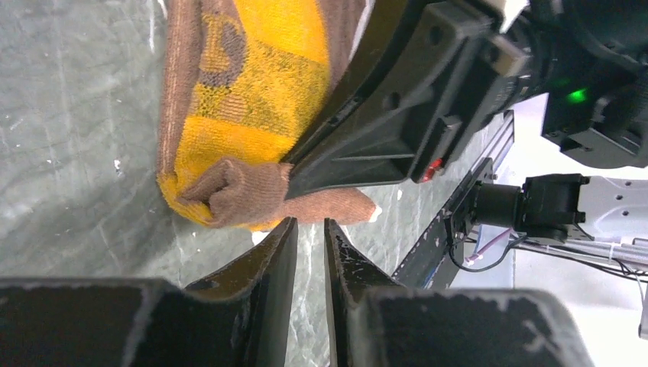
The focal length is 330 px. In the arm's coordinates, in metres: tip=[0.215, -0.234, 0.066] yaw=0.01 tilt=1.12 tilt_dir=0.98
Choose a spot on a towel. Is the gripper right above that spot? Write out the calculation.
Towel: pixel (260, 51)
Where the gripper would land: (262, 216)
Error right in the picture ≈ -0.004 m
Error up in the picture ≈ 0.082 m
Picture right, in the arm's axes = (cos(yaw), sin(yaw)) = (cos(0.01), sin(0.01)) = (1.000, 0.010)
Picture up, in the arm's axes = (-sin(yaw), cos(yaw)) = (-0.010, 1.000)
Move = error right × picture right + error up × picture up = -0.004 × (1.000, 0.010) + 0.082 × (-0.010, 1.000) = (-0.005, 0.082) m
Goal = tip + move = (0.215, -0.234) + (-0.005, 0.082) = (0.210, -0.152) m
Distance to move = √((-0.005)² + 0.082²) = 0.082 m
Lined up (within 0.02 m)? 0.082 ≥ 0.02, so no
